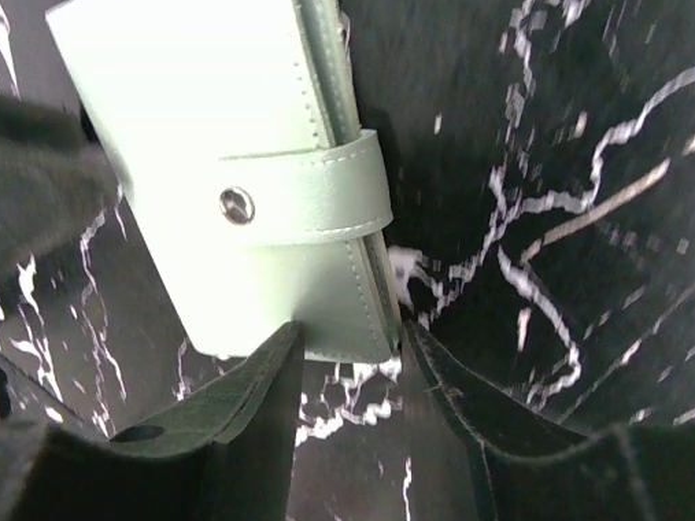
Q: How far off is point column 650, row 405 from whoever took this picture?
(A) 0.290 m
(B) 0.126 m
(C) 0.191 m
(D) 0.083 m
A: (B)
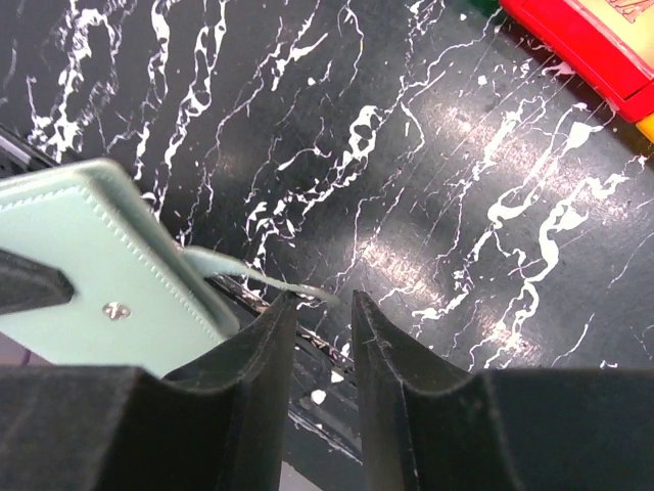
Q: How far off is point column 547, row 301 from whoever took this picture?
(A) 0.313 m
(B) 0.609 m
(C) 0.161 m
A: (A)
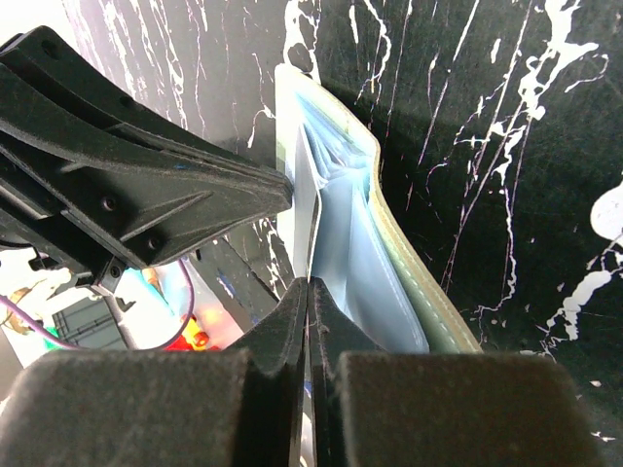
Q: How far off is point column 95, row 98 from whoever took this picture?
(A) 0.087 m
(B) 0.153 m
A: (B)
